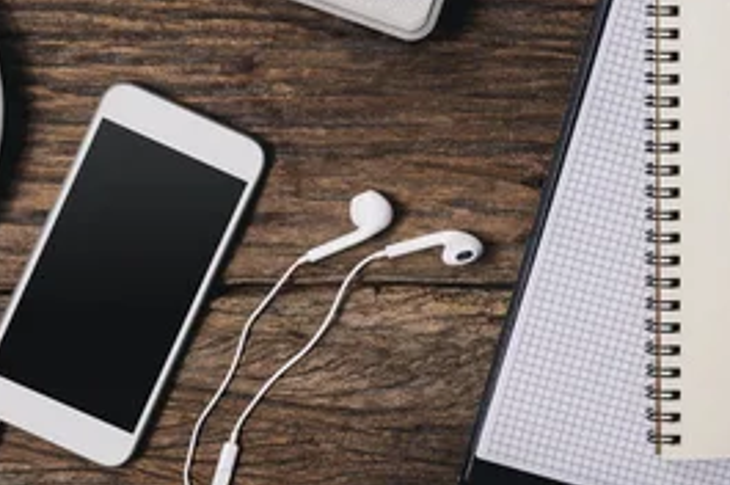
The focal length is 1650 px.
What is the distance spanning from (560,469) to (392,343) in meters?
0.09

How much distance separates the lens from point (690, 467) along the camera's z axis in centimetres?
74

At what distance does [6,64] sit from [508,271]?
0.80ft

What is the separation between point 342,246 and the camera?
74 cm

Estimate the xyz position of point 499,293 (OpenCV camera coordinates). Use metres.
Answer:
(0.06, 0.02, 0.75)

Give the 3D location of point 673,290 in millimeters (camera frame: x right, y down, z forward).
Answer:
(134, 21, 719)

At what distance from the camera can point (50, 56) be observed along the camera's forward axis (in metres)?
0.74

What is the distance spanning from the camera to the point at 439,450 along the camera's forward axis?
2.49 feet

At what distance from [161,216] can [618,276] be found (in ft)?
0.67

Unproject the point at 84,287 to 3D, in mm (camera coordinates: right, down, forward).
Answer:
(-127, 20, 747)

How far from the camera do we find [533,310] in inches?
28.8

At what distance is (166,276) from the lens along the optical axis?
2.45 feet

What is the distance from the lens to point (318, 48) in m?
0.74

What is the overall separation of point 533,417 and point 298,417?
0.11 m

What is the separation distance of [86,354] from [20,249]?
56 millimetres

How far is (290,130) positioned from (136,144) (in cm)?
7

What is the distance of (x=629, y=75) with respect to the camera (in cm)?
71

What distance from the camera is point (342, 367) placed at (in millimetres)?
756
